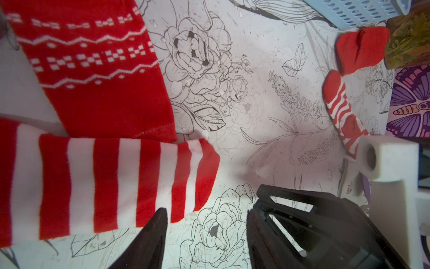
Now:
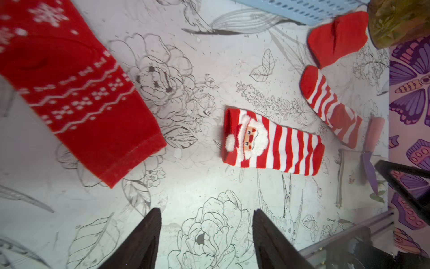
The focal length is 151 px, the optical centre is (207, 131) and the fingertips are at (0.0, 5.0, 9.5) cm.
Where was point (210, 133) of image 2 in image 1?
[238, 120]
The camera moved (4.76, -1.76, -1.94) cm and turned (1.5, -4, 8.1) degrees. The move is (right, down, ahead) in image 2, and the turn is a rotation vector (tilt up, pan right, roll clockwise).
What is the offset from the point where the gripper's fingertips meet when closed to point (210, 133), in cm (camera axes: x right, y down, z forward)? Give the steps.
Match in image 1: (238, 120)
Lens distortion: small
Corrected for the turn = (238, 120) rotated by (-1.5, 4, -8.1) degrees = (247, 119)
Parallax in x = 247 − 210 = 37 px
Pixels from centre = 247 − 207 = 40 px
Depth = (focal length × move right − pixels from centre × move ahead) / parallax = (151 × 4.76 − 40 × (-1.94)) / 37 = (718.76 − (-77.6)) / 37 = 796.36 / 37 = 21.5 cm
Right of the camera = (x − centre x) × depth / focal length = (210 − 207) × 21.5 / 151 = 0.4 cm
Down from the camera = (y − centre y) × depth / focal length = (133 − 131) × 21.5 / 151 = 0.3 cm
From the fingertips = (right, down, depth) − fingertips = (0.4, 0.3, 21.5) − (0.0, 5.0, 9.5) = (0.4, -4.7, 12.0) cm
Between the fingers? no
